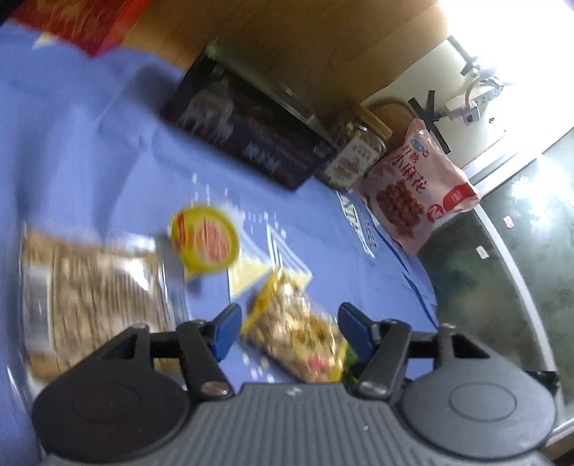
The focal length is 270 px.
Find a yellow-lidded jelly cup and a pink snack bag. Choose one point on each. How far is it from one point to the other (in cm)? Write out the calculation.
Yellow-lidded jelly cup: at (205, 237), depth: about 15.4 cm
Pink snack bag: at (416, 189), depth: about 50.3 cm
Offset across the image: about 32.6 cm
Depth offset = 50.3 - 15.4 = 34.9 cm
Distance = sqrt(offset across the image^2 + depth offset^2) = sqrt(32.6^2 + 34.9^2) = 47.8 cm
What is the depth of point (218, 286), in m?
0.175
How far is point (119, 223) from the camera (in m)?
0.137
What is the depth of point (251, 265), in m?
0.210
